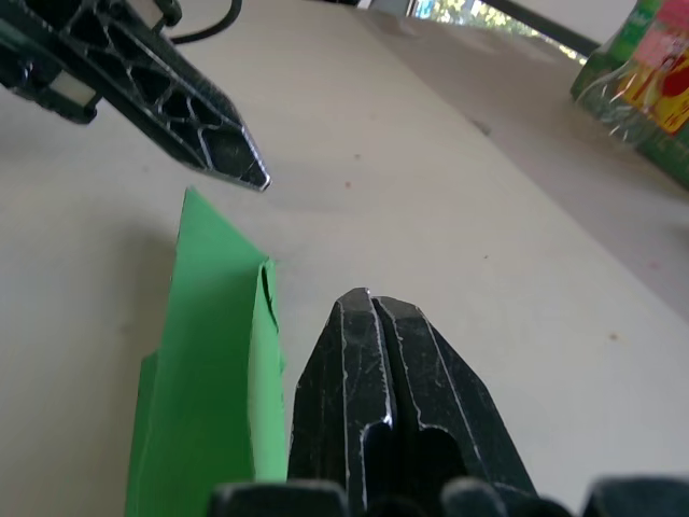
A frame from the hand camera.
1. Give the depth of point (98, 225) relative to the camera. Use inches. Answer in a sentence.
The depth of point (98, 225) is 7.6 in.
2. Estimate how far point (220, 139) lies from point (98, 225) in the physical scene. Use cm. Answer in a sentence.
The 3D distance between point (98, 225) and point (220, 139) comes to 8.8 cm.
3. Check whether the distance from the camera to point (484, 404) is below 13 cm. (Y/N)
Y
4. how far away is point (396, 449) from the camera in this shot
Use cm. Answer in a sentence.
The range from the camera to point (396, 449) is 6.1 cm.
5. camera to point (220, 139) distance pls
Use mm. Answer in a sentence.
Point (220, 139) has a depth from the camera of 149 mm.
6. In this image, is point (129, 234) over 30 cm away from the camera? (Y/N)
N
